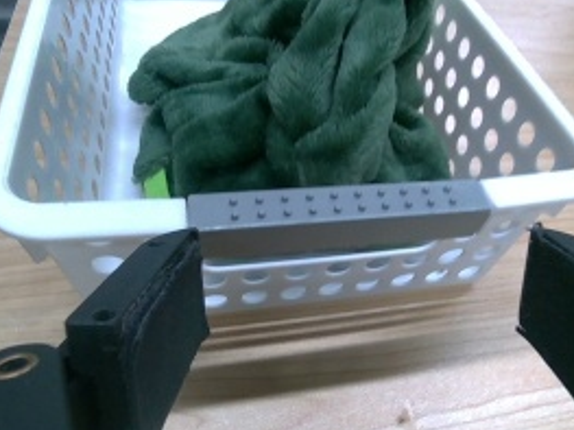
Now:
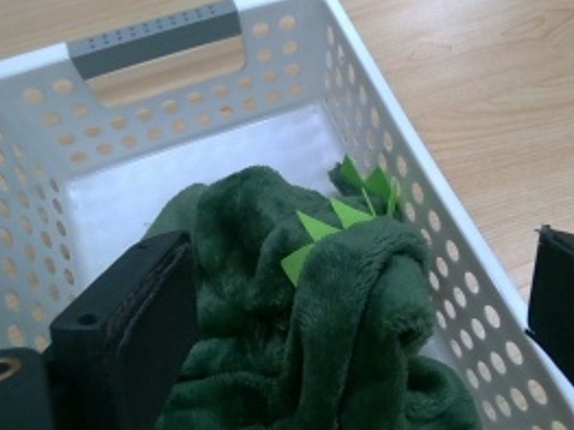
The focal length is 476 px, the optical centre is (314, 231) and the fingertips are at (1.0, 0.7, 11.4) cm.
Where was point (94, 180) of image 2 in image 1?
[149, 3]
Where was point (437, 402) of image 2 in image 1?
[416, 135]
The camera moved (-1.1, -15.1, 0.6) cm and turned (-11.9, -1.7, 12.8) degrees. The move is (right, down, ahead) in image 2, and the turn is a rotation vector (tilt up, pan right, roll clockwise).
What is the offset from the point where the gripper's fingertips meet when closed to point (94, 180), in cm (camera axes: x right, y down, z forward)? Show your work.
Same point in image 1: (149, 3)
Lens distortion: small
Corrected for the turn = (149, 3) rotated by (11.9, 1.7, -12.8) degrees = (82, -81)
Shift in y = -81 − 180 = -261 px
Pixels from centre = -81 − 231 = -312 px
Depth = (focal length × move down − pixels from centre × move ahead) / shift = (476 × (-15.1) − (-312) × 0.6) / (-261) = (-7187.6 − (-187.2)) / (-261) = -7000.4 / (-261) = 26.8 cm
Right of the camera = (x − centre x) × depth / focal length = (94 − 314) × 26.8 / 476 = -12.4 cm
Down from the camera = (y − centre y) × depth / focal length = (180 − 231) × 26.8 / 476 = -2.9 cm
From the fingertips = (right, down, depth) − fingertips = (-12.4, -2.9, 26.8) − (1.0, 0.7, 11.4) = (-13.4, -3.6, 15.4) cm
If I closed now, would that point be between the fingertips? no
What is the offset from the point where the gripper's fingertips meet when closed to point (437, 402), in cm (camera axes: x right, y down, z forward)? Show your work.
Same point in image 1: (416, 135)
Lens distortion: small
Corrected for the turn = (416, 135) rotated by (11.9, 1.7, -12.8) degrees = (401, 2)
Shift in y = 2 − 402 = -400 px
Pixels from centre = 2 − 231 = -229 px
Depth = (focal length × move down − pixels from centre × move ahead) / shift = (476 × (-15.1) − (-229) × 0.6) / (-400) = (-7187.6 − (-137.4)) / (-400) = -7050.2 / (-400) = 17.6 cm
Right of the camera = (x − centre x) × depth / focal length = (437 − 314) × 17.6 / 476 = 4.5 cm
Down from the camera = (y − centre y) × depth / focal length = (402 − 231) × 17.6 / 476 = 6.3 cm
From the fingertips = (right, down, depth) − fingertips = (4.5, 6.3, 17.6) − (1.0, 0.7, 11.4) = (3.5, 5.6, 6.2) cm
If I closed now, would that point be between the fingertips? no
